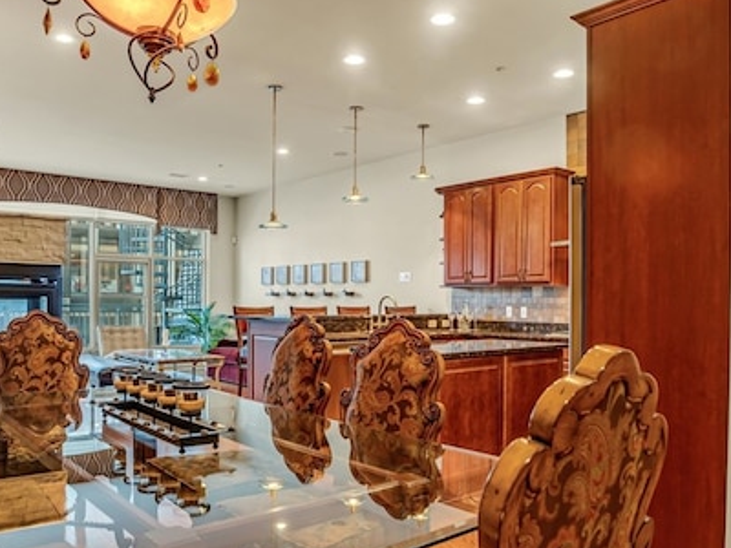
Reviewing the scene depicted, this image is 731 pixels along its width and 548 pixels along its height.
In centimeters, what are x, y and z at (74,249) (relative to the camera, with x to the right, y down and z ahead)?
(-461, -39, 991)

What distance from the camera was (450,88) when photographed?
5553 millimetres

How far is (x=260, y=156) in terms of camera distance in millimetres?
8111

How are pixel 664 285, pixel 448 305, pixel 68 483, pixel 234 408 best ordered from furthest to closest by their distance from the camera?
pixel 448 305, pixel 234 408, pixel 664 285, pixel 68 483

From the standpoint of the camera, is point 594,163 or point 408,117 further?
point 408,117

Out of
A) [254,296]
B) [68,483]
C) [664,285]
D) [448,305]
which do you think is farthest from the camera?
[254,296]

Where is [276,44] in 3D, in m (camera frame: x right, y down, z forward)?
(-0.64, -1.63, 4.57)

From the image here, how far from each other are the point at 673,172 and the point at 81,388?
315cm

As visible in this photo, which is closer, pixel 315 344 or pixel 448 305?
pixel 315 344

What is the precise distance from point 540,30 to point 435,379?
118 inches

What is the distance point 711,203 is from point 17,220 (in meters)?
3.88

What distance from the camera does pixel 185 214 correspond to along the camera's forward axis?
34.7 feet

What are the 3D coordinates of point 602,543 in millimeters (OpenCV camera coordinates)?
(343, 392, 930)

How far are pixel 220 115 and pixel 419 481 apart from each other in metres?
5.25

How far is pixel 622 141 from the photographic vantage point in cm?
268

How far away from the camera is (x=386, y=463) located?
2.01 meters

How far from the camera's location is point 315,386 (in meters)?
2.83

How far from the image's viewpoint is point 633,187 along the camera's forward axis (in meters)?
2.64

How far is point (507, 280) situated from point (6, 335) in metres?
4.50

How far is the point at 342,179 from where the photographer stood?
30.1 feet

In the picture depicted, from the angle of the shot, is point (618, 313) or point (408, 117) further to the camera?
point (408, 117)

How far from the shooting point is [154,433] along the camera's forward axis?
2.26m

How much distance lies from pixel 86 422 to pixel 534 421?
92.0 inches
